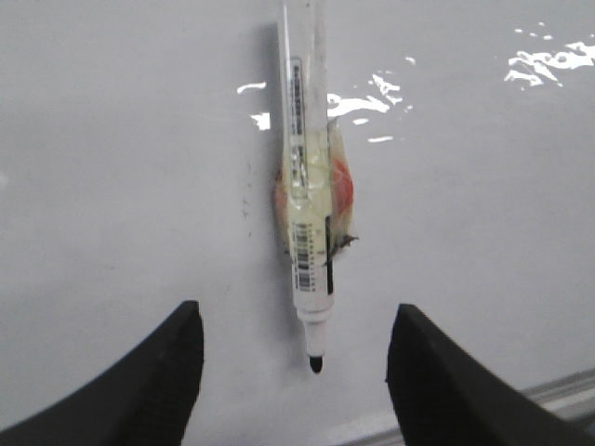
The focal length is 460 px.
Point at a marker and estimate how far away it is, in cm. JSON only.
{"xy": [307, 172], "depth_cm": 15.4}
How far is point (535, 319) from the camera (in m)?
0.202
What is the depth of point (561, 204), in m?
0.196
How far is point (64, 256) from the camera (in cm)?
16.5
